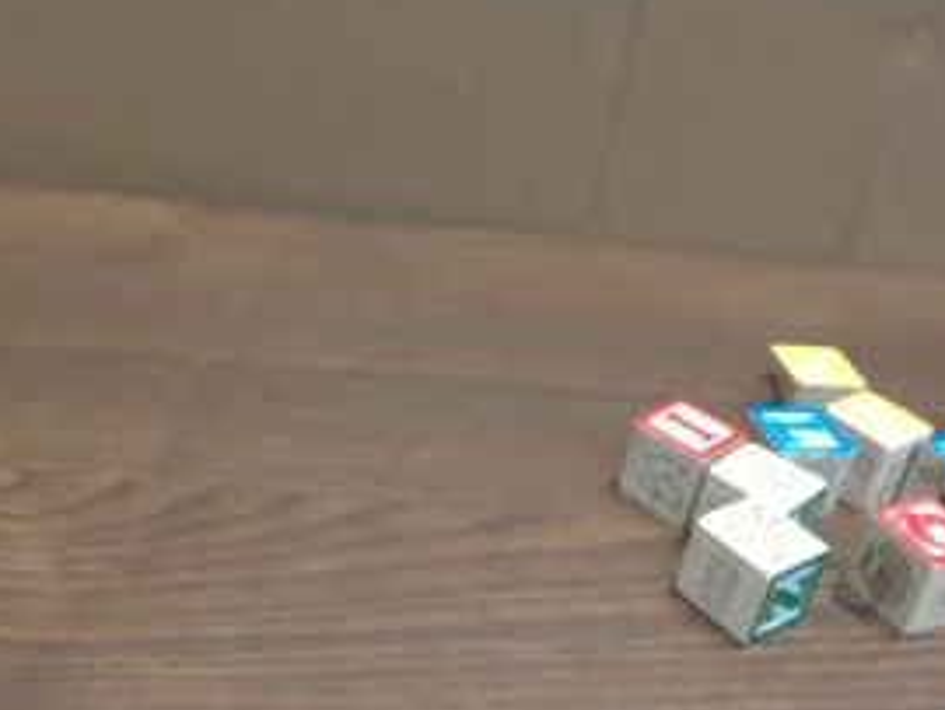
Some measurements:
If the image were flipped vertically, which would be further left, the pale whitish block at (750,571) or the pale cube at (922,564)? The pale whitish block.
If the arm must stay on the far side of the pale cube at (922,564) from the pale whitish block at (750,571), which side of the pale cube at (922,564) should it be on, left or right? Right.
